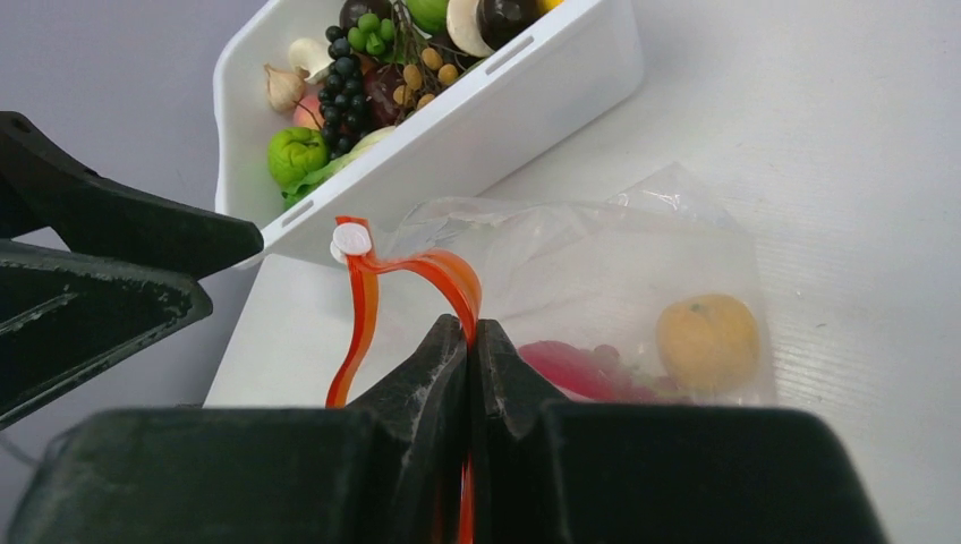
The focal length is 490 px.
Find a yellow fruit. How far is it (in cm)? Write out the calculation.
Position in the image: (708, 340)
Edge pixels: (661, 356), (758, 332)
Size in pixels = √((758 − 661)² + (356 − 332)²) = 100 px
Actual size ≈ 6.4 cm
Depth = focal length × actual size / size in pixels = 490 × 6.4 / 100 = 31.4 cm
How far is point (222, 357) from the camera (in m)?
0.683
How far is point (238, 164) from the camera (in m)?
0.506
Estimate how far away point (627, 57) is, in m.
0.381
